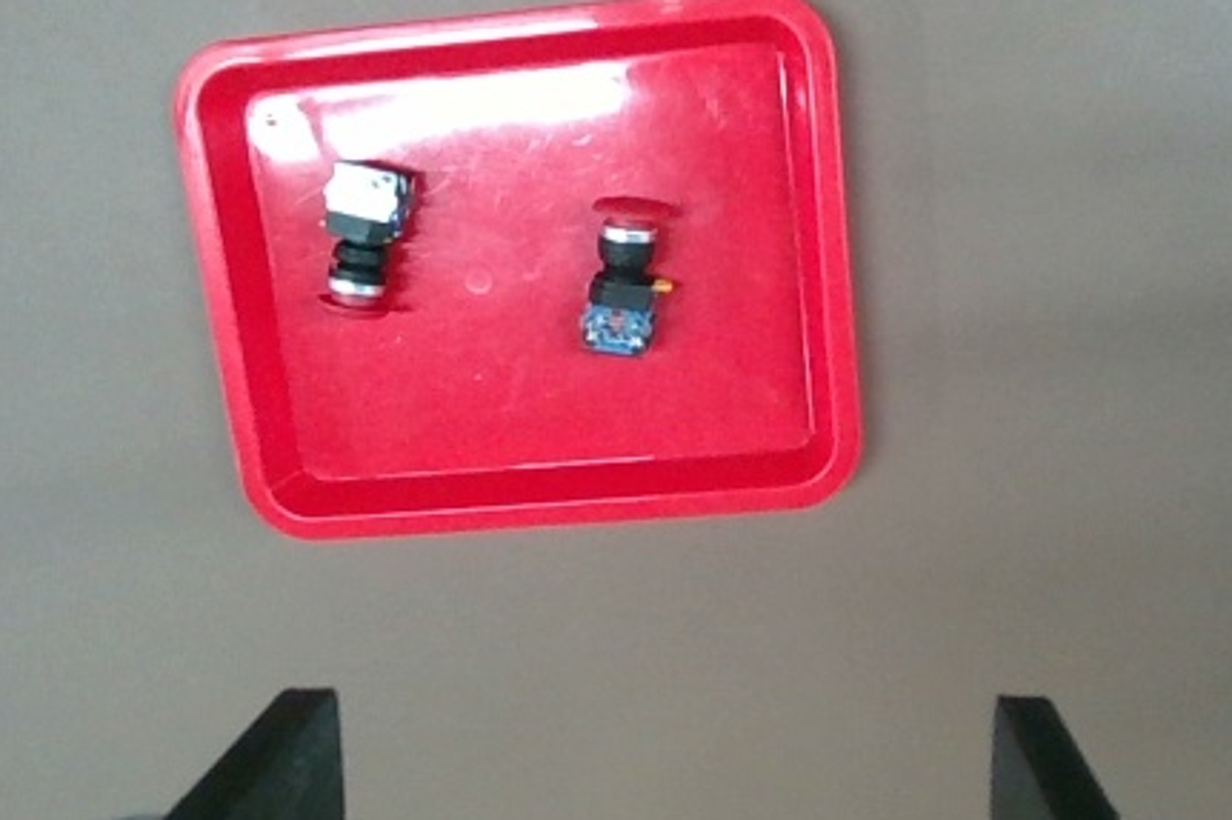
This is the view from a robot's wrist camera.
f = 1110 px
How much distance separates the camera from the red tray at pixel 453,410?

24.1 inches

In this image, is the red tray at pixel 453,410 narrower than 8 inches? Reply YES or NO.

NO

